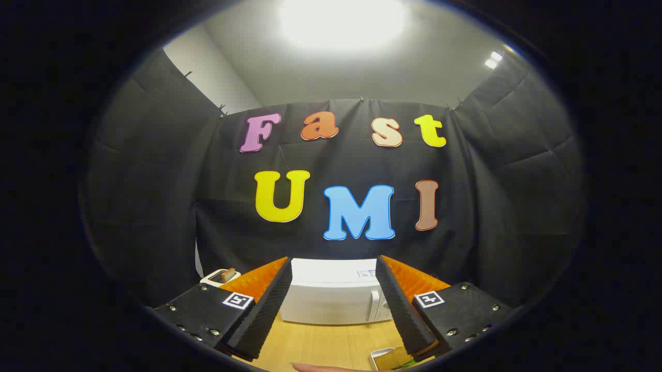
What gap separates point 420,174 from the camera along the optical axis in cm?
83.3

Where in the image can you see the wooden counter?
[320,343]

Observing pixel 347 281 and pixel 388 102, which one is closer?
pixel 347 281

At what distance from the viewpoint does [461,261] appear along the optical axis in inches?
26.84

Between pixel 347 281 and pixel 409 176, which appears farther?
pixel 409 176

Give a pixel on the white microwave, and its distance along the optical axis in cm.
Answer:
[331, 294], 43.4 cm

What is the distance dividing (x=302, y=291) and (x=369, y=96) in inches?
103.46

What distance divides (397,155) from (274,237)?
2.714 feet

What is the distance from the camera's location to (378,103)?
1.000 m

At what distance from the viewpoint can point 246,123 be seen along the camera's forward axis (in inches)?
39.12

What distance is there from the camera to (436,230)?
2.540 feet

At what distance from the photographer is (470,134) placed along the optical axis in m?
0.771

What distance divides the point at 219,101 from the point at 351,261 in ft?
7.376

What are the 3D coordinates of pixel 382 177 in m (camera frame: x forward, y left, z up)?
(0.840, -0.238, 0.090)

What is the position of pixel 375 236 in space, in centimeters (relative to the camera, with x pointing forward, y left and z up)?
(77.4, -18.9, -24.3)

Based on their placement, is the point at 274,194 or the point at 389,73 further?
the point at 389,73

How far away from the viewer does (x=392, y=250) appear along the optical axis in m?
0.763

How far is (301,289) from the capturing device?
432 millimetres

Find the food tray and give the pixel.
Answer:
(387, 357)

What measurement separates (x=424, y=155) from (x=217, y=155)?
1.309m
